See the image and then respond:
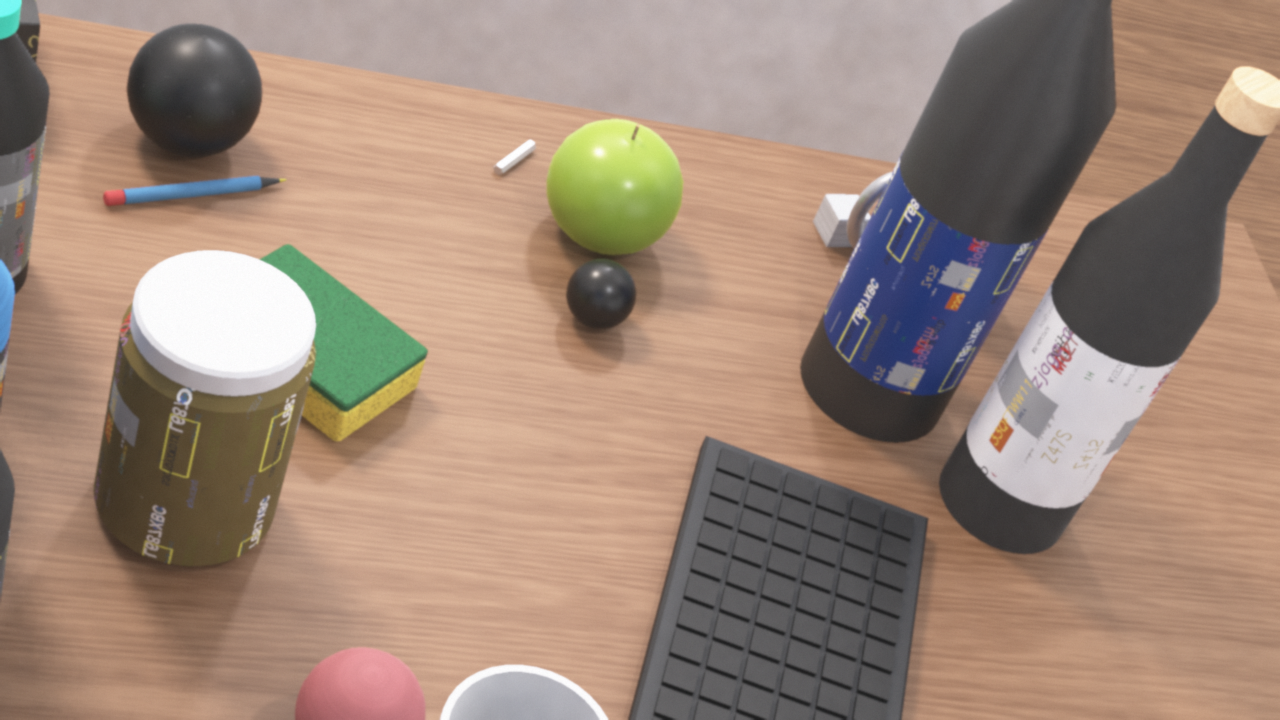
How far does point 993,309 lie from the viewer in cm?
109.9

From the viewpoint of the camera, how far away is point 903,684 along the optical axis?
3.318 ft

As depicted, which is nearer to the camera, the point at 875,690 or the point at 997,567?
the point at 875,690

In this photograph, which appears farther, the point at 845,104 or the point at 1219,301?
the point at 845,104

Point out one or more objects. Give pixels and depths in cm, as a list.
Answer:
- bottle (1106,336): 101.7 cm
- pen (187,190): 112.4 cm

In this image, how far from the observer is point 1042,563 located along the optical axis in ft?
3.689

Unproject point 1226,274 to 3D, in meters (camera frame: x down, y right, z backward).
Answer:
(-0.058, 0.400, -1.382)

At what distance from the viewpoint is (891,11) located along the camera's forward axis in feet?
5.579

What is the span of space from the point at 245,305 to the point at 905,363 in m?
0.390

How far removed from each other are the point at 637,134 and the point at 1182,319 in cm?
33.5

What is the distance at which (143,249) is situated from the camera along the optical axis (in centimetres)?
109.1

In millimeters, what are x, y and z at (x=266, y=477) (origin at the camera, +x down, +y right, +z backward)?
(54, -170, -924)

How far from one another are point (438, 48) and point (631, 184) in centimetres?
57.5

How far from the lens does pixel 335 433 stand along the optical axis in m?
1.027

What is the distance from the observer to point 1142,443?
4.020ft

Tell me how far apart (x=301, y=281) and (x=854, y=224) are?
0.345m

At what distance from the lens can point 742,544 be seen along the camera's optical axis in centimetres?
104.3

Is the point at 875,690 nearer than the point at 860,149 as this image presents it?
Yes
